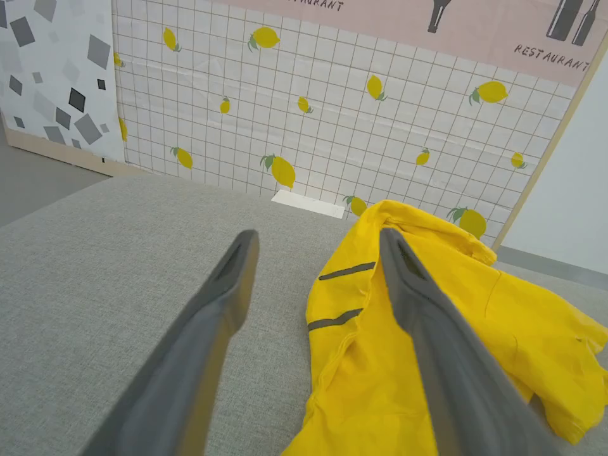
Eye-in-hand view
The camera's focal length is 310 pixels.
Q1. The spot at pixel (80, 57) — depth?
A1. ~93.7 cm

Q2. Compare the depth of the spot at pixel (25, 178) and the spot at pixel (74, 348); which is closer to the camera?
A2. the spot at pixel (74, 348)

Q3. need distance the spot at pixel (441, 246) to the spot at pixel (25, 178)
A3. ~134.9 cm

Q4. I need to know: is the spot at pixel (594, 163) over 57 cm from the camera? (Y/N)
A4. Y

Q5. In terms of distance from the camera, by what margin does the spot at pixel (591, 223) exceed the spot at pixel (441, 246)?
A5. ~70.7 cm

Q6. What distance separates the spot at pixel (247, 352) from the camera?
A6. ~24.7 cm

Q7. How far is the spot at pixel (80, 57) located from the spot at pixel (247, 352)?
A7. ~114.3 cm

